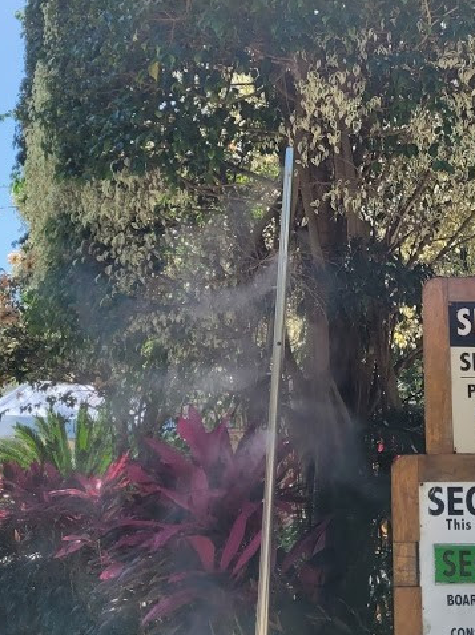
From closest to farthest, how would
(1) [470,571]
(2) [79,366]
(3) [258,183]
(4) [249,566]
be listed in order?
(1) [470,571] < (4) [249,566] < (3) [258,183] < (2) [79,366]

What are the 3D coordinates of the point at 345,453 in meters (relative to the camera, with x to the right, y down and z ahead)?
(0.67, 0.84, 5.76)

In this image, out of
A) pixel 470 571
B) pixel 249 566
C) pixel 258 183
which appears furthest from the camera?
pixel 258 183

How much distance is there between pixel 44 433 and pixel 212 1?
7898 millimetres

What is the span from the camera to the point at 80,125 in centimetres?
609

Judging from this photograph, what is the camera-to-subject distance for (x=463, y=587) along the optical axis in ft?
9.07

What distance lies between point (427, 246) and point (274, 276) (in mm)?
1276

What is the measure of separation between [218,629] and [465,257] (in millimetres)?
3710

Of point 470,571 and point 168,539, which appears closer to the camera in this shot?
point 470,571

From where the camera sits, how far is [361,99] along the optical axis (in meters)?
5.84

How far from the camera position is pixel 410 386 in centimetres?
1107

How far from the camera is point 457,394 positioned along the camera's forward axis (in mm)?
2864

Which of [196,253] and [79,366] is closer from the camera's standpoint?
[196,253]

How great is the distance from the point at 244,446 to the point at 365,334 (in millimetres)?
1500

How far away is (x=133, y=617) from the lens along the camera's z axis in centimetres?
644

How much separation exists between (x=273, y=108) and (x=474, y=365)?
11.8 feet

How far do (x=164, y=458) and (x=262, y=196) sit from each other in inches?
118

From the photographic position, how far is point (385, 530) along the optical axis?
17.2ft

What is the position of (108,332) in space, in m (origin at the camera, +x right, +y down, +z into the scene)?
(-1.05, 0.11, 7.76)

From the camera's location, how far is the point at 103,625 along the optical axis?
5579 millimetres

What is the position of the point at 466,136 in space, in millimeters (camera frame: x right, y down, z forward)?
(1512, -1194, 5878)

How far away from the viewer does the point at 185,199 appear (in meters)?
7.19

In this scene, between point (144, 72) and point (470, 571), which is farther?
point (144, 72)
